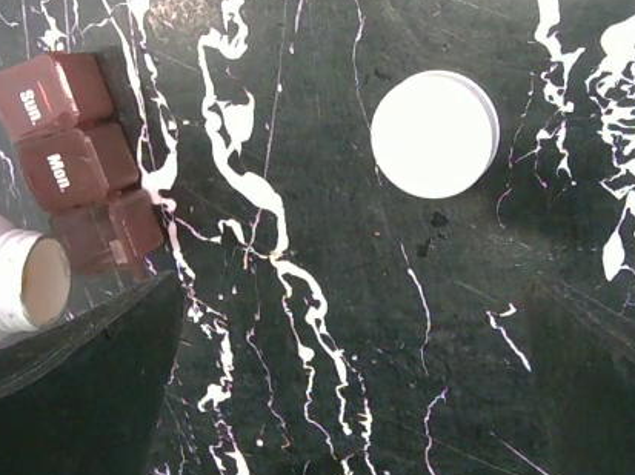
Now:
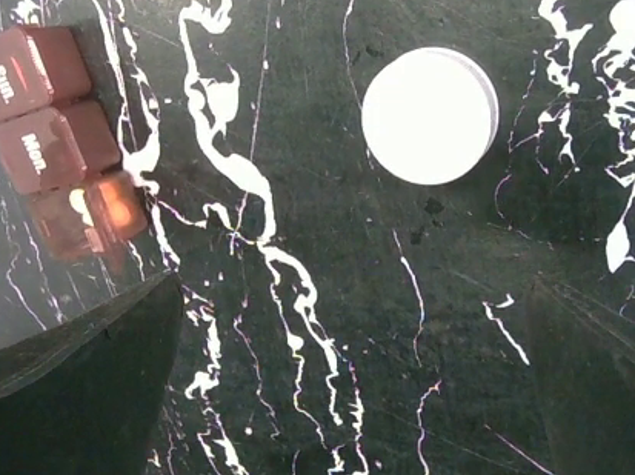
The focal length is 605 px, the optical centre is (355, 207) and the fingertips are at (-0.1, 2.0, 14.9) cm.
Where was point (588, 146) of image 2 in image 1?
[583, 161]
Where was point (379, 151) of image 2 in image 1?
[386, 168]
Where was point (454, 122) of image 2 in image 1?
[457, 139]
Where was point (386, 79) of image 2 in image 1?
[393, 101]
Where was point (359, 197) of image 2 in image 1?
[367, 212]
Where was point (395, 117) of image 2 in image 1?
[402, 135]
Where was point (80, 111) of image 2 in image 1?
[102, 132]
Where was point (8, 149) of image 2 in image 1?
[33, 169]
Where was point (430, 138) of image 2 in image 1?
[435, 154]
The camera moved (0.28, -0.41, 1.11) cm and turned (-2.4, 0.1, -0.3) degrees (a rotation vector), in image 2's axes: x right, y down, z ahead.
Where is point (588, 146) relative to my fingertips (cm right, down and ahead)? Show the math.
Same point in image 1: (583, 161)
Lens distortion: small
With the camera's turn undone = (583, 161) rotated by (2.4, -0.1, 0.3) degrees = (583, 137)
Shift in y = 137 - 146 = -9 px, too small to triangulate
Depth by eye ≈ 17.4 cm
Right of the camera = (x - centre x) · depth / focal length = (588 - 355) · 17.4 / 605 = 6.7 cm
Down from the camera = (y - centre y) · depth / focal length = (146 - 207) · 17.4 / 605 = -1.8 cm
Offset = (right, down, depth) - fingertips = (6.7, -1.8, 17.4) - (-0.1, 2.0, 14.9) = (6.8, -3.8, 2.5) cm
Between the fingers? no
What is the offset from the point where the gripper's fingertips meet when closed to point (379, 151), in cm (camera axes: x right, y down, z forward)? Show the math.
Same point in image 1: (386, 168)
Lens distortion: small
With the camera's turn undone = (386, 168) rotated by (2.4, -0.1, 0.3) degrees = (385, 143)
Shift in y = 143 - 151 = -8 px, too small to triangulate
Depth by eye ≈ 18.4 cm
Right of the camera = (x - centre x) · depth / focal length = (379 - 355) · 18.4 / 605 = 0.7 cm
Down from the camera = (y - centre y) · depth / focal length = (151 - 207) · 18.4 / 605 = -1.7 cm
Offset = (right, down, depth) - fingertips = (0.7, -1.7, 18.4) - (-0.1, 2.0, 14.9) = (0.8, -3.7, 3.5) cm
Between the fingers? no
